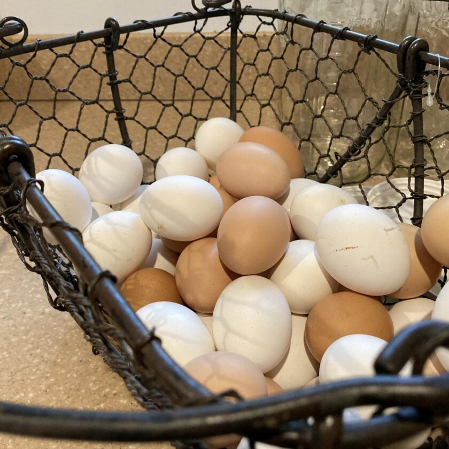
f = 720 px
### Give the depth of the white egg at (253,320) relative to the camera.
41.3 centimeters

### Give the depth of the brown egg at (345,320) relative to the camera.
41.3 centimeters

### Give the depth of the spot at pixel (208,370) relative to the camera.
36.8 centimeters

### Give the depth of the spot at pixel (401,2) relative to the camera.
59.0 centimeters

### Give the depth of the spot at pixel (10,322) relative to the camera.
48.7 centimeters

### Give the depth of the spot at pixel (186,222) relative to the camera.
45.2 centimeters

